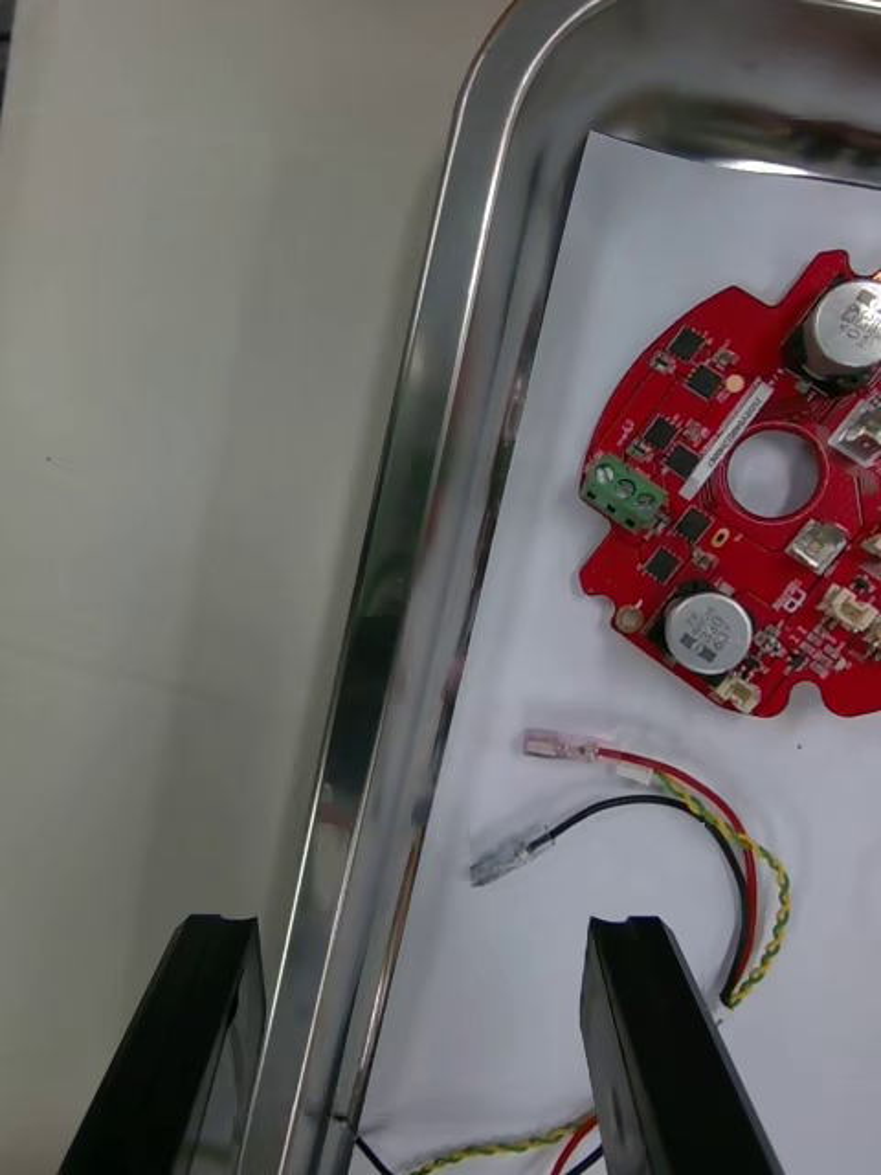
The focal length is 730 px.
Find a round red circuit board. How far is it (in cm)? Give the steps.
Location: (661, 454)
Edges: (730, 289), (730, 707)
Apparent span = 707 − 289 = 418 px
Actual span ≈ 8.7 cm
Depth = focal length × actual span ÷ apparent span = 730 × 8.7 ÷ 418 = 15.2 cm
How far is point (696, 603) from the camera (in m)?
0.138
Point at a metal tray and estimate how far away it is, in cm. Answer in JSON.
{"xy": [522, 123], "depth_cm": 12.7}
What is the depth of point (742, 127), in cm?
14.1
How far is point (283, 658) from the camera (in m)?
0.176
